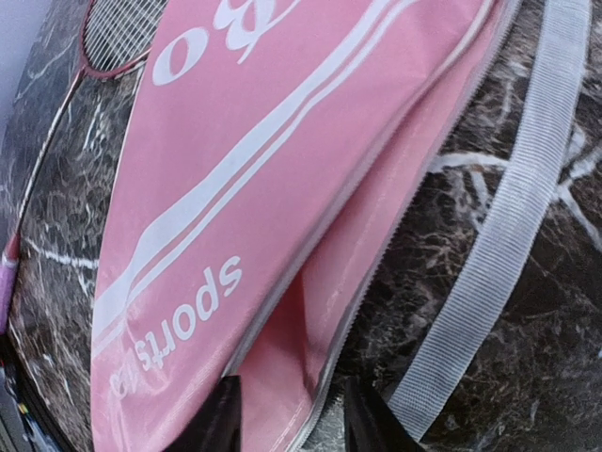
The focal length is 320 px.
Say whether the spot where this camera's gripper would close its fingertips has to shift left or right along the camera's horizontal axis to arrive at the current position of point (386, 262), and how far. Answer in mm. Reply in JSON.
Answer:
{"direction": "right", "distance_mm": 32}

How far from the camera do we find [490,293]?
0.09 metres

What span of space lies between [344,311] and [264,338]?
3.2cm

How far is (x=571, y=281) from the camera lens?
0.08 metres

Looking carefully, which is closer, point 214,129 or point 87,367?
point 214,129

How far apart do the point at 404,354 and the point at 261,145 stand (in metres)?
0.09

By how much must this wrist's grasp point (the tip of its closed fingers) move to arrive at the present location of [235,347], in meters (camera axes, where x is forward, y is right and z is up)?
(0.004, -0.018, 0.014)

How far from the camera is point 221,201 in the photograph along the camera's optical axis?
0.12 meters

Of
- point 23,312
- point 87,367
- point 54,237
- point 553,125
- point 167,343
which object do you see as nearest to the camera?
point 553,125

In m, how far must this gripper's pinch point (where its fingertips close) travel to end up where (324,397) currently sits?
0.02

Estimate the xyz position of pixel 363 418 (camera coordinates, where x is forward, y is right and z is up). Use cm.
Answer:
(7.5, 1.9, -5.2)

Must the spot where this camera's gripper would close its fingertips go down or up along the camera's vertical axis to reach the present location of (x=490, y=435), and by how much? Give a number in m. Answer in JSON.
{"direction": "down", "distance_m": 0.022}

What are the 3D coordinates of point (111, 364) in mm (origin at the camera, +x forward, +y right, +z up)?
(142, -96, -73)

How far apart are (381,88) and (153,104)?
0.11 m

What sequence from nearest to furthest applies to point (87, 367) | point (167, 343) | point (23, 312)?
1. point (167, 343)
2. point (87, 367)
3. point (23, 312)

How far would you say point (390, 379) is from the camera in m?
0.10

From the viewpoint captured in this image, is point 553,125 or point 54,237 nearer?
point 553,125

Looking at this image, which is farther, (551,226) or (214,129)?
(214,129)

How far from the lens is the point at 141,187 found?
5.46 inches

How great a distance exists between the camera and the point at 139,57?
185 millimetres

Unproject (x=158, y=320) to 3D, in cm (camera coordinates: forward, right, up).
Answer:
(12.1, -5.5, -3.8)

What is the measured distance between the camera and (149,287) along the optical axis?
0.13 meters

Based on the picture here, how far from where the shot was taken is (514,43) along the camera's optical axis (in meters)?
0.09

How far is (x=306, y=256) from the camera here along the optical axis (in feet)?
0.32

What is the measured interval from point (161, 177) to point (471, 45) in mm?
132

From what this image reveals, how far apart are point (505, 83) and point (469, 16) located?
0.03 metres

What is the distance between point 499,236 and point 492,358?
0.04 meters
